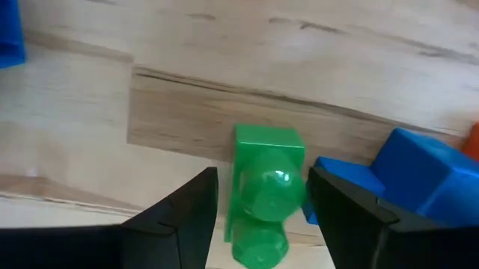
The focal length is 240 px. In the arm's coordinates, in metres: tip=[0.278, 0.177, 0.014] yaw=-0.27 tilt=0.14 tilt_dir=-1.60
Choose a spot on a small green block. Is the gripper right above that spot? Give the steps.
Small green block: at (266, 190)
Where the gripper would land: (267, 176)
Offset right in the picture ≈ -0.002 m
Offset up in the picture ≈ 0.005 m (measured in the arm's xy plane; from this camera angle, the point appears below the landing spot)
Picture right, in the arm's axes = (cos(yaw), sin(yaw)) = (cos(-0.27), sin(-0.27)) = (0.964, -0.267)
Picture up, in the arm's axes = (-sin(yaw), cos(yaw)) = (0.267, 0.964)
Move = offset right * picture right + offset up * picture up = -0.002 * (0.964, -0.267) + 0.005 * (0.267, 0.964) = (-0.001, 0.005) m
Target = tip + move = (0.278, 0.177) + (-0.001, 0.005) = (0.277, 0.182) m
Distance to move = sqrt((-0.001)^2 + 0.005^2) = 0.005 m
Lined up (within 0.02 m)? 0.005 < 0.02, so yes
